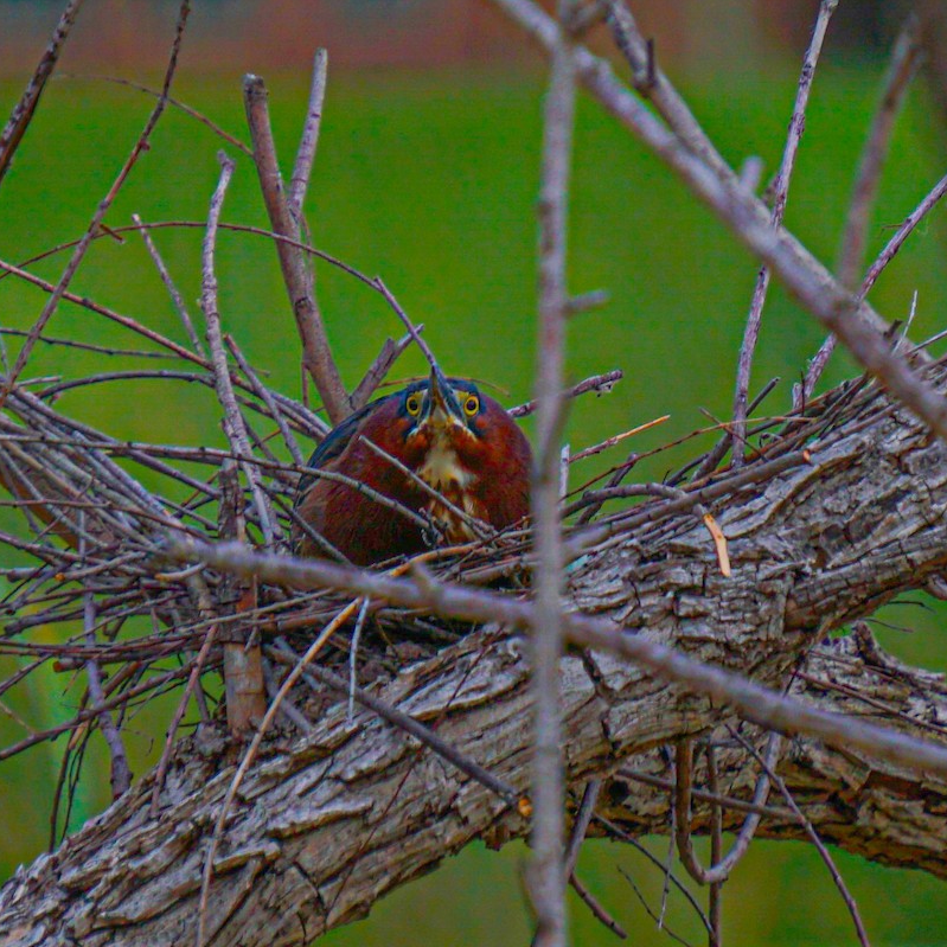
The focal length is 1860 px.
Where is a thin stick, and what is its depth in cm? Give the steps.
Pixel: (222, 356)
Endpoints: (218, 151), (267, 543)
Size in pixels = √((267 - 218)² + (543 - 151)²) = 395 px
Actual size ≈ 18.3 cm
Depth = focal length · actual size / size in pixels = 1860 · 18.3 / 395 = 86.2 cm
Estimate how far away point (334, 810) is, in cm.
76.5
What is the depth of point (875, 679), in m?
0.907
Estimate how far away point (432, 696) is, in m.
0.785
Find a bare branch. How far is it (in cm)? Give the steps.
Pixel: (293, 254)
Endpoints: (244, 77), (336, 421)
Size in pixels = √((336 - 244)² + (421 - 77)²) = 356 px
Actual size ≈ 20.3 cm
Depth = focal length · actual size / size in pixels = 1860 · 20.3 / 356 = 106.1 cm
